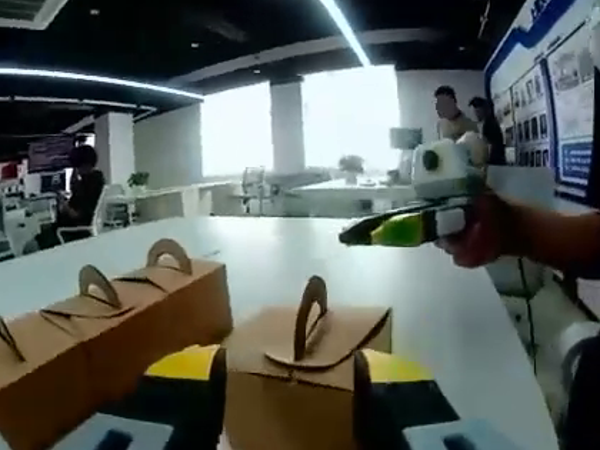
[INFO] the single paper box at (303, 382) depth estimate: 5.3 inches
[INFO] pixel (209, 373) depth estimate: 3.4 inches
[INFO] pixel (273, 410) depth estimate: 5.6 inches
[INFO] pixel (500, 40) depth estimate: 102.7 inches
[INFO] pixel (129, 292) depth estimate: 9.4 inches
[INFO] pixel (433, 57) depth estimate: 151.4 inches
